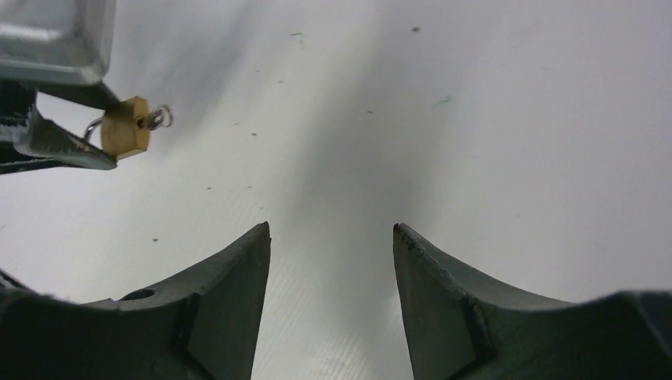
**Which object has the greater depth, the spot at pixel (588, 274) or the spot at pixel (601, 307)?**
the spot at pixel (588, 274)

**Which of these is closer to the viewer: the spot at pixel (645, 258) or the spot at pixel (421, 313)?**
the spot at pixel (421, 313)

**Give me the range from the camera to the spot at pixel (315, 354). [metres] Roughly is fine.**
0.27 meters

